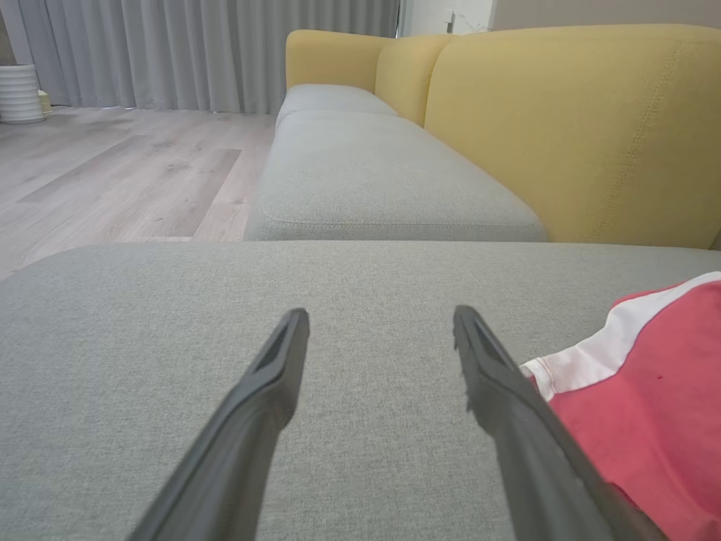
What's the range from the camera to pixel 333,325? Use a full sentence.
The z-distance from the camera to pixel 333,325 is 12.1 inches.
Pixel 369,471 vs pixel 289,387: is the first one farther from the camera?
yes
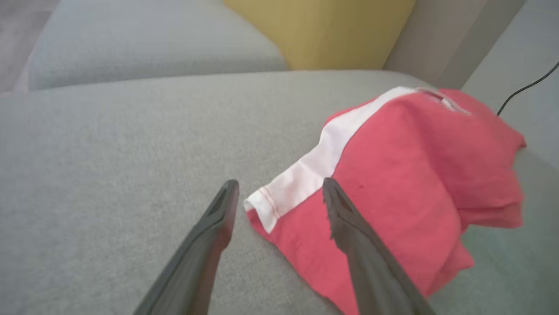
What's the range from the camera to pixel 426,211? Use a full sentence.
The z-distance from the camera to pixel 426,211 is 5.6 inches.
Pixel 159,185 vs pixel 48,278: is the first one farther from the camera?
yes
